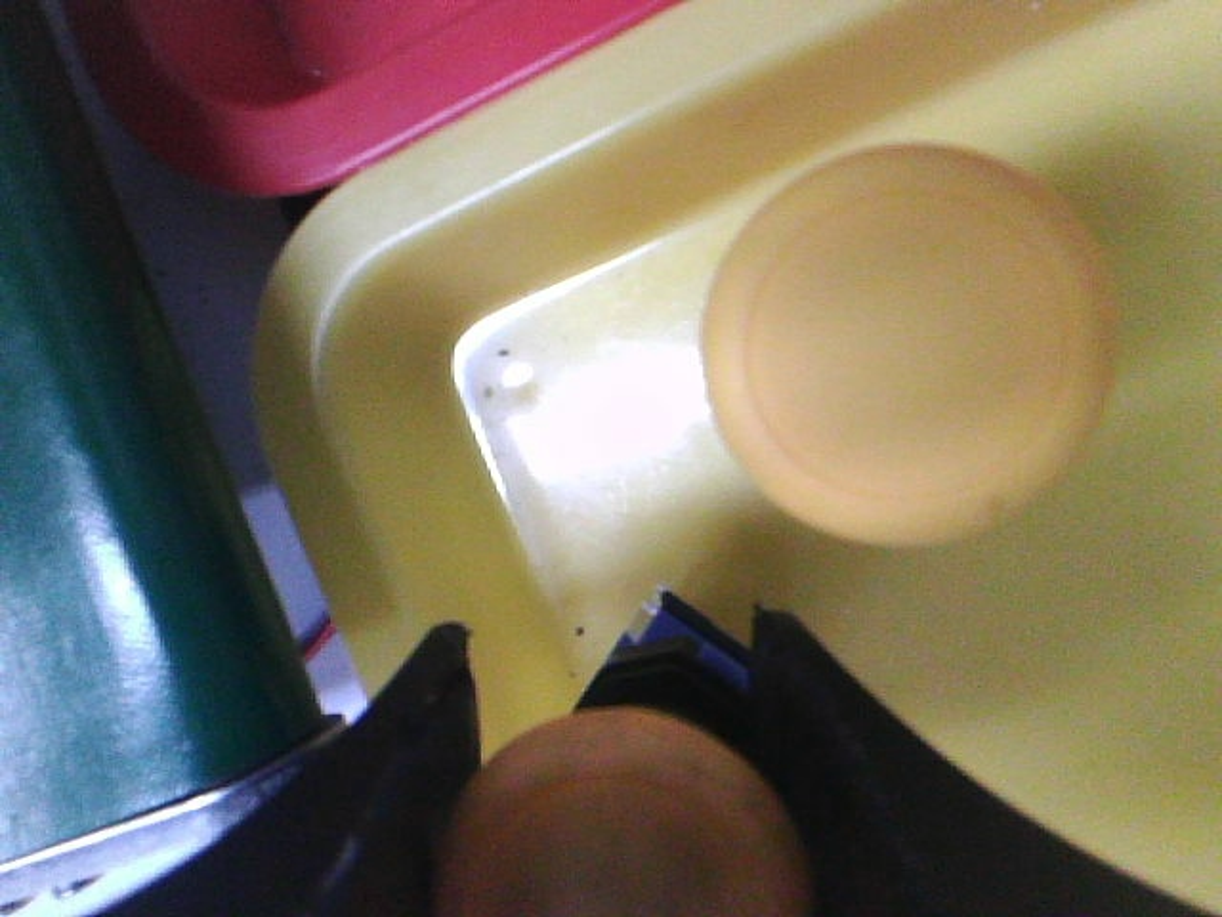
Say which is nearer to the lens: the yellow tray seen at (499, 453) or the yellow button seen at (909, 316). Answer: It looks like the yellow button is nearer.
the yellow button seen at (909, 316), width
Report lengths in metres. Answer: Probably around 0.038 metres.
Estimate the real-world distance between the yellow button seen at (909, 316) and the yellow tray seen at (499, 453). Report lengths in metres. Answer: 0.106 metres or so.
